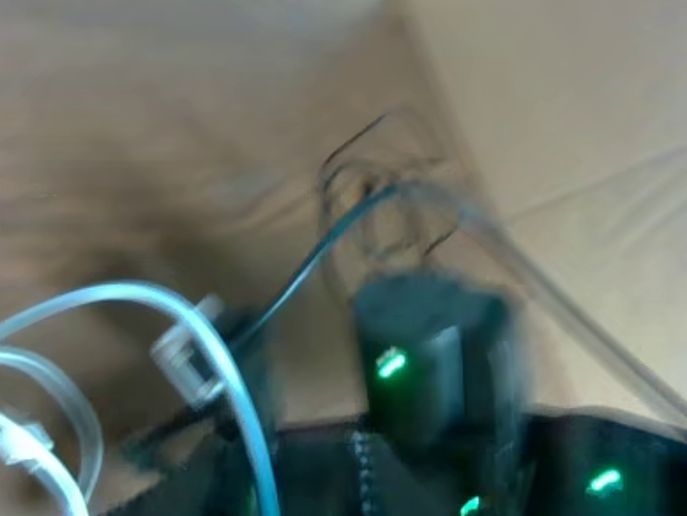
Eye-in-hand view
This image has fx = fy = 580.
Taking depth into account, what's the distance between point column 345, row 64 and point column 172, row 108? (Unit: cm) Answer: 29.7 centimetres
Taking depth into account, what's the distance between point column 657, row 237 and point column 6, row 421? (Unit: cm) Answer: 76.9 centimetres
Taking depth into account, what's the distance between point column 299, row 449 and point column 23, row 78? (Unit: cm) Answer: 30.6 centimetres
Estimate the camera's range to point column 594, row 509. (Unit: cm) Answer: 22.6 centimetres
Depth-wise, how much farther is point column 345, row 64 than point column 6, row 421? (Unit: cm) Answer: 41.2 centimetres
